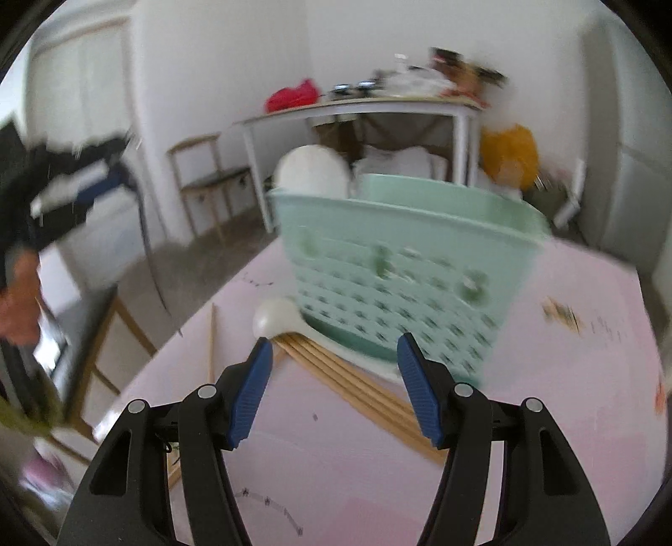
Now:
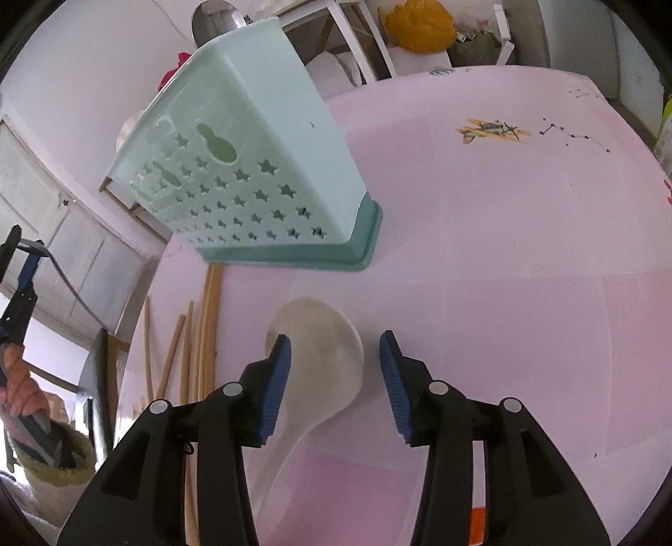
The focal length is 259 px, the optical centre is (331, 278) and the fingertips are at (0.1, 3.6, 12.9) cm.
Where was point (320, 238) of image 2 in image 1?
[465, 371]
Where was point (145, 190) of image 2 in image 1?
[319, 247]
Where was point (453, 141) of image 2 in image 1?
[537, 315]
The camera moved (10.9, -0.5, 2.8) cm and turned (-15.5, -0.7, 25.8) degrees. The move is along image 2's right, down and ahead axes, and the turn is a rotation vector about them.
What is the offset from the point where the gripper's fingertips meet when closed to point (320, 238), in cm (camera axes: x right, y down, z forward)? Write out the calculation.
Match in image 1: (465, 371)
Lens distortion: too large to triangulate
Estimated depth ≈ 14.0 cm
Right of the camera = (x - centre x) * depth / focal length = (320 - 331) * 14.0 / 259 = -0.6 cm
Down from the camera = (y - centre y) * depth / focal length = (238 - 278) * 14.0 / 259 = -2.2 cm
From the fingertips = (right, down, depth) - fingertips = (-0.6, -2.2, 14.0) - (0.1, 3.6, 12.9) = (-0.7, -5.8, 1.1) cm
Is that point where the fingertips would close? no
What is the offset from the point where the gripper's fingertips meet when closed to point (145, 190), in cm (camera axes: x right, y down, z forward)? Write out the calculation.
Match in image 1: (319, 247)
Lens distortion: too large to triangulate
Estimated depth ≈ 13.5 cm
Right of the camera ≈ -12.8 cm
Down from the camera ≈ -6.1 cm
From the fingertips = (right, down, depth) - fingertips = (-12.8, -6.1, 13.5) - (0.1, 3.6, 12.9) = (-12.9, -9.7, 0.6) cm
Is that point where the fingertips would close? no
